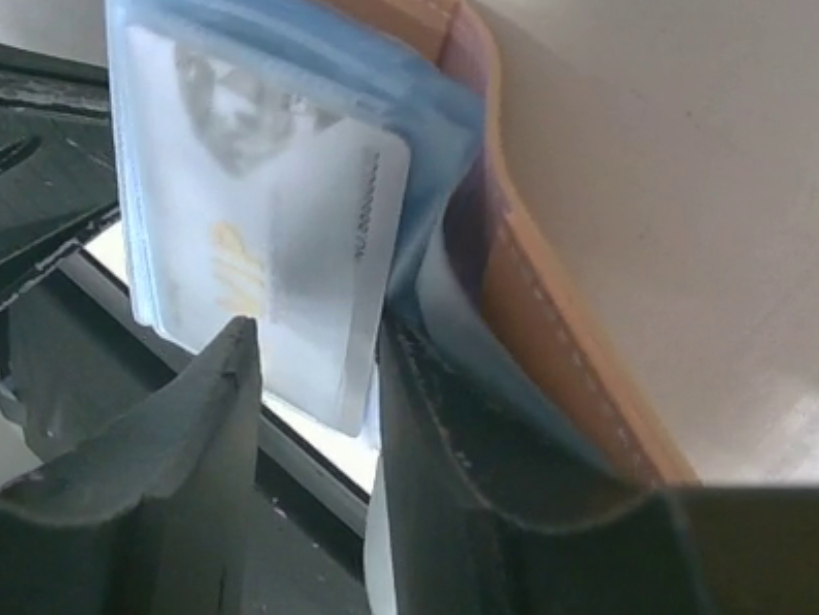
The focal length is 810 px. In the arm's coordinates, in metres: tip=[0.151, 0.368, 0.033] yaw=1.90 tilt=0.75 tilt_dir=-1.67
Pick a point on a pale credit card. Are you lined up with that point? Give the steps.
Pale credit card: pixel (265, 217)
Where the gripper would land if it went straight down: (332, 320)
Error right in the image ≈ -0.012 m
Error up in the image ≈ 0.020 m
Image right, in the arm's axes = (cos(yaw), sin(yaw)) = (cos(1.90), sin(1.90)) = (-0.323, 0.946)
Image up, in the arm's axes = (-sin(yaw), cos(yaw)) = (-0.946, -0.323)
Move = error right × image right + error up × image up = -0.012 × (-0.323, 0.946) + 0.020 × (-0.946, -0.323) = (-0.015, -0.018) m
Target = tip + move = (0.151, 0.368) + (-0.015, -0.018) = (0.136, 0.350) m
Length of the move = √((-0.015)² + (-0.018)²) = 0.023 m
Lined up (within 0.02 m)? 0.023 ≥ 0.02, so no
